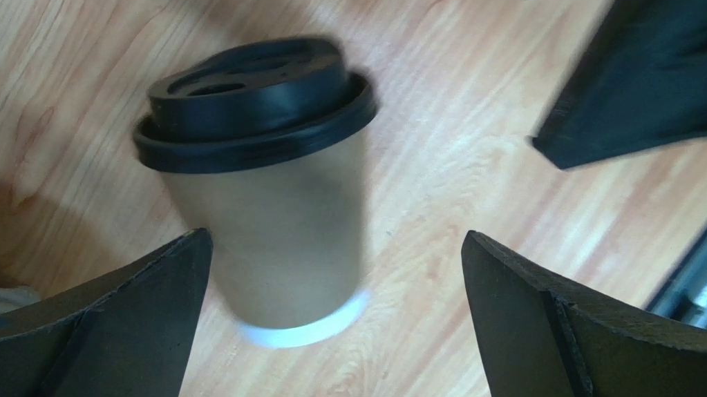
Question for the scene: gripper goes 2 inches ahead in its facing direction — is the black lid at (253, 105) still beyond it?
No.
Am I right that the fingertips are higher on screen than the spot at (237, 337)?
Yes.
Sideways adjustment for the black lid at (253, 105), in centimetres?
2.4 centimetres to the left.
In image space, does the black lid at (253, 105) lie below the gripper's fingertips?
No.
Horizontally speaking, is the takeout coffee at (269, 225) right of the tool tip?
No.
